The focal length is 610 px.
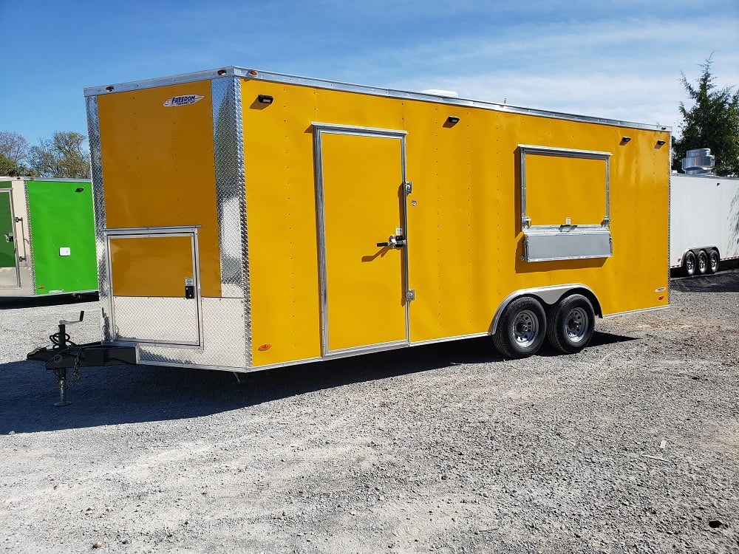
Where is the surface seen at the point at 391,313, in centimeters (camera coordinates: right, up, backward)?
(23, -38, -628)

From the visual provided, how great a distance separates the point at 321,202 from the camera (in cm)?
584

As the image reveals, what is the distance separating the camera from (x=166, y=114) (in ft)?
18.3

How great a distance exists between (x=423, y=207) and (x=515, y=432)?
2658mm

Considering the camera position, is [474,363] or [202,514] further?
[474,363]

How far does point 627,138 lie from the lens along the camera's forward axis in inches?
325

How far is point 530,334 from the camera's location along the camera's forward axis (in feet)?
25.1

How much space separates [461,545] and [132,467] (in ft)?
8.12

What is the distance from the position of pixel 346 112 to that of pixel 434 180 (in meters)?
1.27

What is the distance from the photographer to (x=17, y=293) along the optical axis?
13164 millimetres

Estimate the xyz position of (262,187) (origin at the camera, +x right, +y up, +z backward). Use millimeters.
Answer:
(-971, 810, -5508)

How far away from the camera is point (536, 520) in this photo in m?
3.46

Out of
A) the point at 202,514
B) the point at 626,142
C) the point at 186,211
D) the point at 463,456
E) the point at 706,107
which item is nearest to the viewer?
the point at 202,514

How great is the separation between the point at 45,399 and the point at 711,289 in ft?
48.7

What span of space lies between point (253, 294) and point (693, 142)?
2641 cm

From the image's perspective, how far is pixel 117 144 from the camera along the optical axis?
5.79 meters

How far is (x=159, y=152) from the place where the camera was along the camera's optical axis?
5641mm

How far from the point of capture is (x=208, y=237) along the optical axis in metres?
5.50

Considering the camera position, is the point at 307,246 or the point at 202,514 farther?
the point at 307,246

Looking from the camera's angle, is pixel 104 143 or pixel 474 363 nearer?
pixel 104 143

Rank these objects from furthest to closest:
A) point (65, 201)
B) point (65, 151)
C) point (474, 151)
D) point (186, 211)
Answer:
point (65, 151), point (65, 201), point (474, 151), point (186, 211)

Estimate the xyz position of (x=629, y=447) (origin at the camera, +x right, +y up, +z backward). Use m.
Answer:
(1.95, -1.27, -4.53)

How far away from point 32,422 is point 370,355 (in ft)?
12.9
